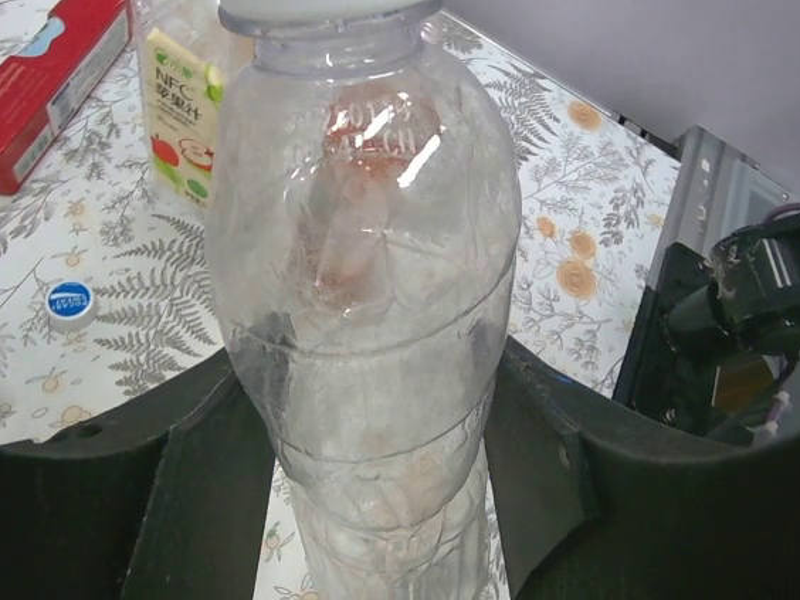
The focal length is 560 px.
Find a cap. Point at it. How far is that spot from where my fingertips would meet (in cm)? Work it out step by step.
Where the fingertips would meet: pixel (380, 332), depth ≈ 14.9 cm
Cap: pixel (71, 302), depth ≈ 35.7 cm
Ahead = object depth - fingertip depth = 35.7 - 14.9 = 20.8 cm
Right of the fingertips ≈ -20.2 cm
Down from the fingertips ≈ 0.7 cm
Straight-line distance = √(ahead² + right² + down²) = √(20.8² + (-20.2)² + 0.7²) = 29.0 cm
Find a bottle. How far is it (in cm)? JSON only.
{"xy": [363, 223], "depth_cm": 7.4}
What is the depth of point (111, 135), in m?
0.440
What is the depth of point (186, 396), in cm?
9.1
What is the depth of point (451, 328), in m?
0.084
